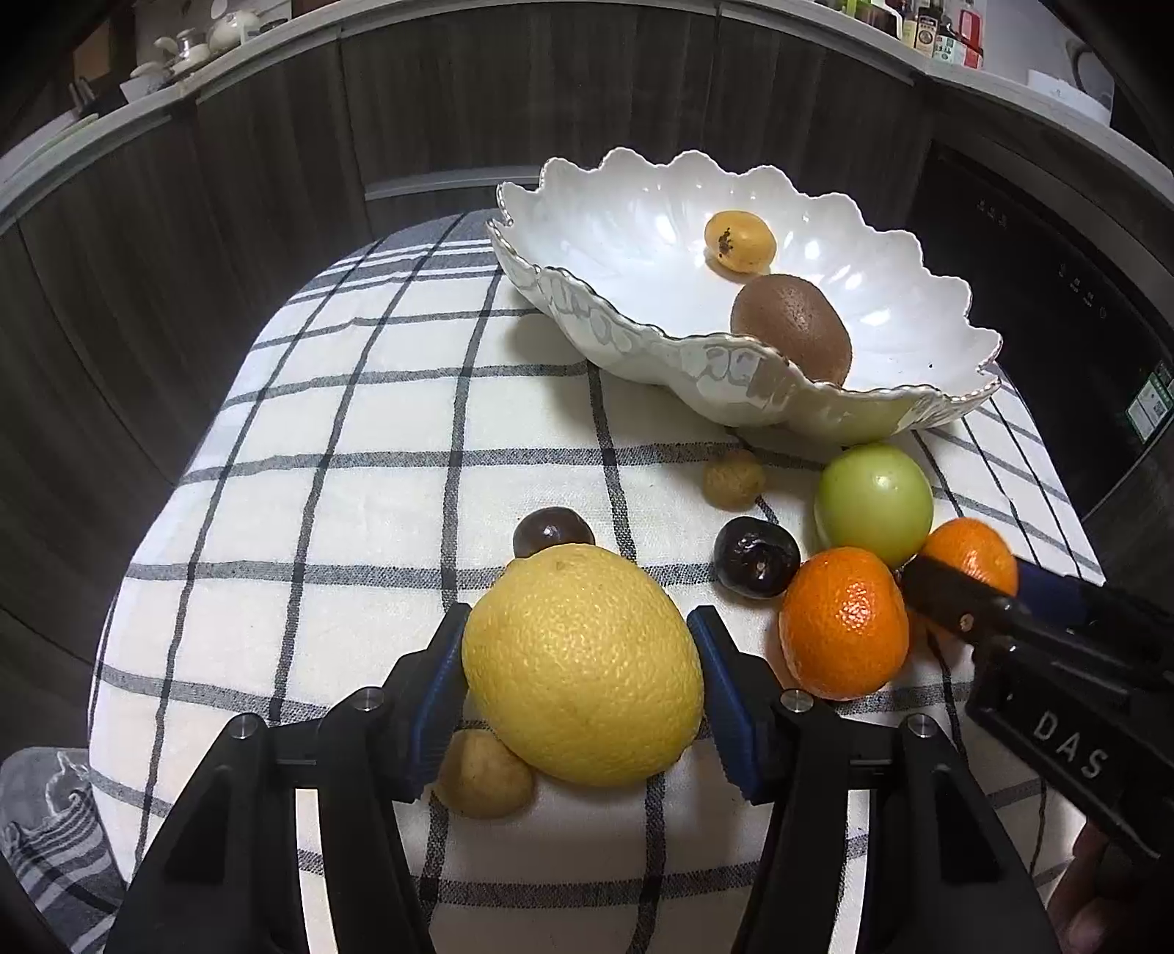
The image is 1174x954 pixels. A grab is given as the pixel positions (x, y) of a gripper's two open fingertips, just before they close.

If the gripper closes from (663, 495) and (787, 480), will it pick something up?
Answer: Yes

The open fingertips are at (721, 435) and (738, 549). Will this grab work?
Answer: No

